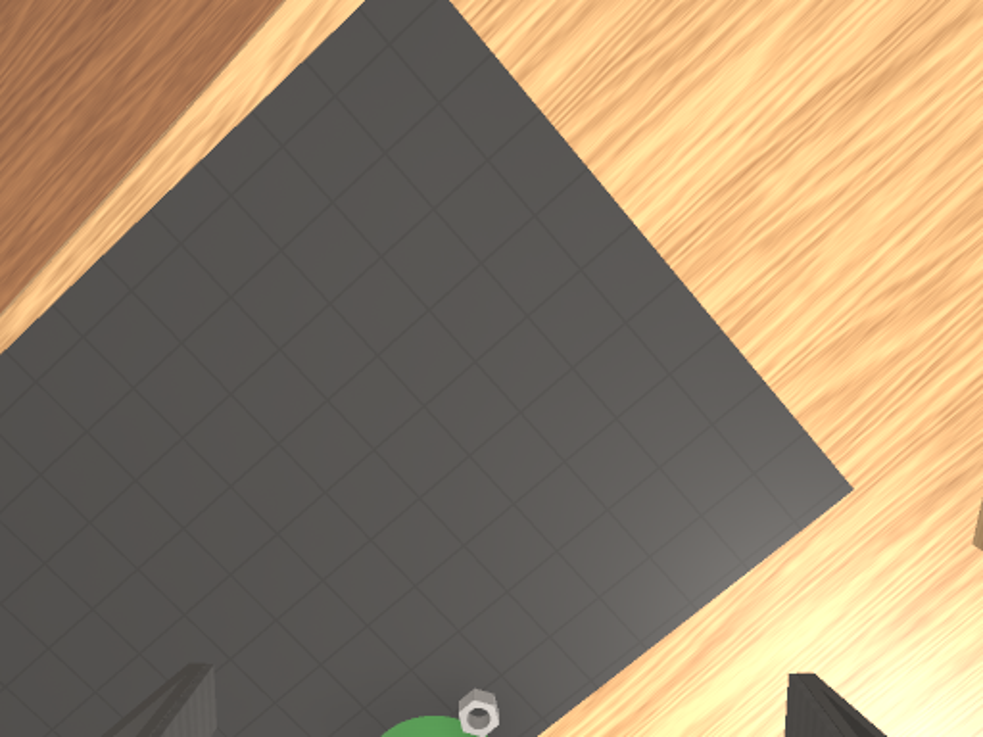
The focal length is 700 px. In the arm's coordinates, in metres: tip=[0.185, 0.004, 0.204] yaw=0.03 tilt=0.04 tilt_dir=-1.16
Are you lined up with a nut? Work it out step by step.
Nut: pixel (479, 722)
Going straight down, the gripper lands at: (495, 438)
Error right in the image ~ -0.007 m
Error up in the image ~ -0.129 m
Image right, in the arm's axes = (cos(yaw), sin(yaw)) = (cos(0.03), sin(0.03)) = (1.000, 0.030)
Image up, in the arm's axes = (-sin(yaw), cos(yaw)) = (-0.030, 1.000)
Move = error right * image right + error up * image up = -0.007 * (1.000, 0.030) + (-0.129) * (-0.030, 1.000) = (-0.003, -0.129) m
Target = tip + move = (0.185, 0.004) + (-0.003, -0.129) = (0.182, -0.125) m
Length of the move = sqrt((-0.003)**2 + (-0.129)**2) = 0.129 m
Lined up (within 0.02 m)? 0.129 >= 0.02, so no
